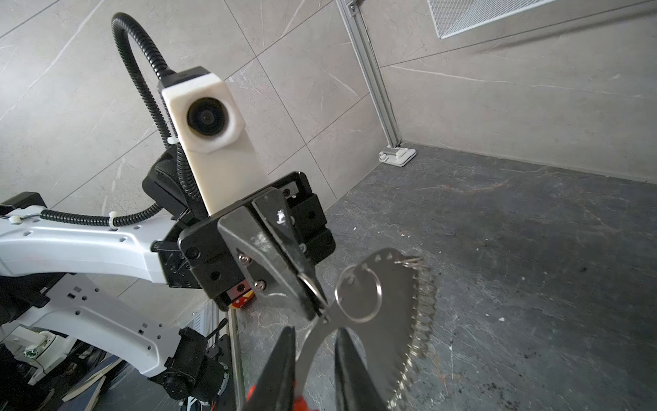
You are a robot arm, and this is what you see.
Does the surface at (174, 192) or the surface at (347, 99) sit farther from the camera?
That's the surface at (347, 99).

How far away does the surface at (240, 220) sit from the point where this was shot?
It's 0.138 m away.

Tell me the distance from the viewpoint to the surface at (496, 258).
The camera is 0.373 m from the surface at (496, 258).

